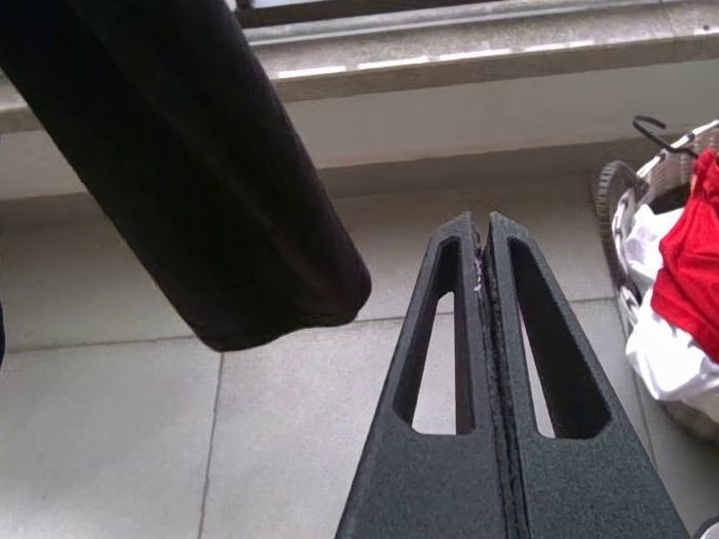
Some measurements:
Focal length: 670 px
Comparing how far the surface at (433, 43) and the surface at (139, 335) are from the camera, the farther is the surface at (139, 335).
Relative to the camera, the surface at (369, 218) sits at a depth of 1086 mm.
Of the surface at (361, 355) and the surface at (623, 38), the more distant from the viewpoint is the surface at (361, 355).
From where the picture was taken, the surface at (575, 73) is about 880 mm away.
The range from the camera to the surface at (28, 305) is 1100 mm.
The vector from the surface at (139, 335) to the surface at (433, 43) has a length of 608 mm.
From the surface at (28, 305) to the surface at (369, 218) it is 555 mm.
